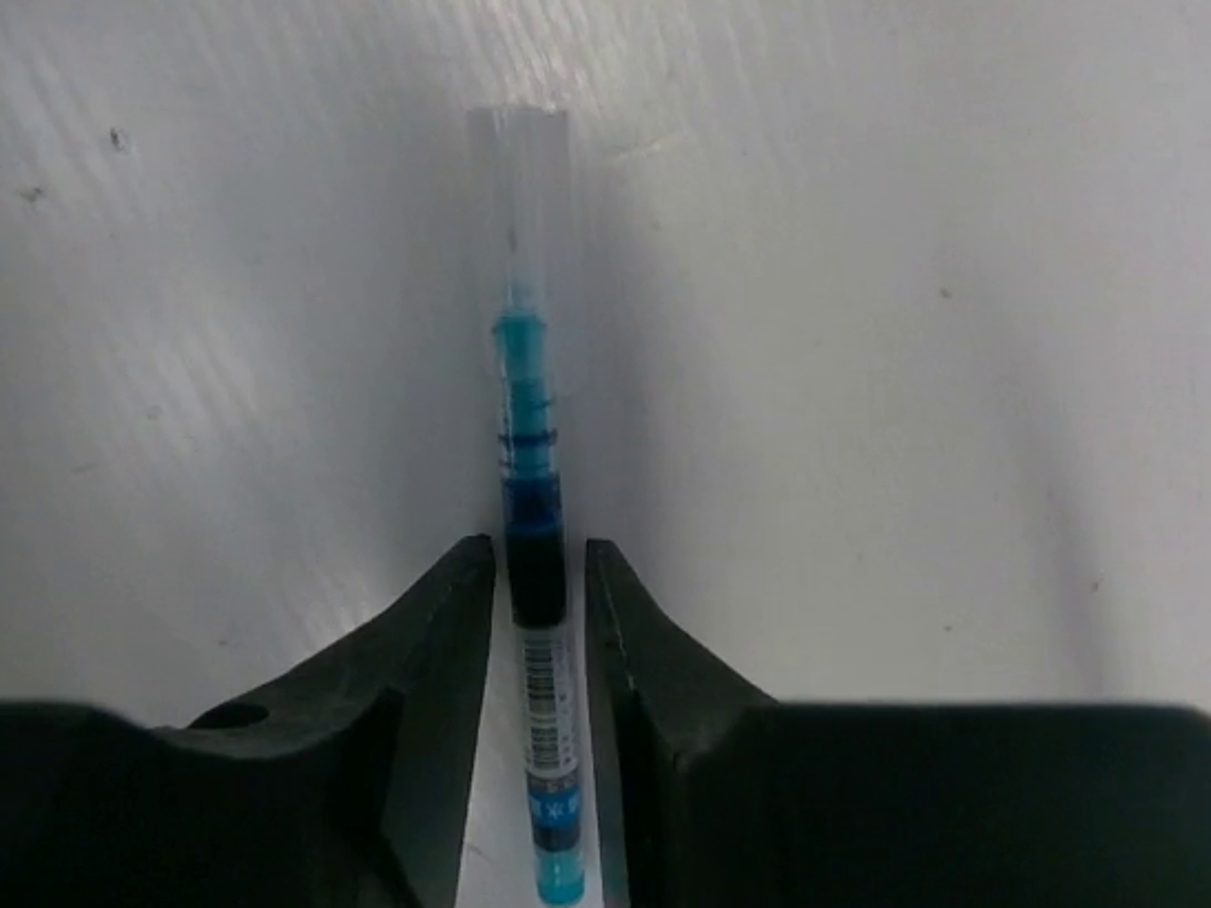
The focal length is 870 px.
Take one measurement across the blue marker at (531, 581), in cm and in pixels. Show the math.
Real size ≈ 14.0 cm
Edge pixels: (518, 107), (540, 897)
Size in pixels = √((540 - 518)² + (897 - 107)²) = 790 px
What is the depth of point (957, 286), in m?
0.142
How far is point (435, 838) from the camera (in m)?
0.101
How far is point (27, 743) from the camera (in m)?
0.033
